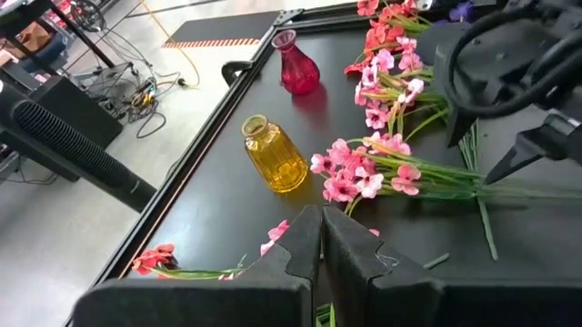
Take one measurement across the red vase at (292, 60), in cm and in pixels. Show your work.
Real span ≈ 10.7 cm
Edge pixels: (279, 34), (308, 92)
Apparent span = √((308 - 279)² + (92 - 34)²) = 65 px
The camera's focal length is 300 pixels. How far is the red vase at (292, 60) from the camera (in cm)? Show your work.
Distance from the camera = focal length × real span / apparent span = 300 × 10.7 / 65 = 49.4 cm
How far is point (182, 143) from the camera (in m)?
2.10
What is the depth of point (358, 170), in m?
0.33
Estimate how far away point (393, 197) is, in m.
0.35
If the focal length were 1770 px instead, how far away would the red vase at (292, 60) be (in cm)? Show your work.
Distance from the camera = focal length × real span / apparent span = 1770 × 10.7 / 65 = 291.4 cm
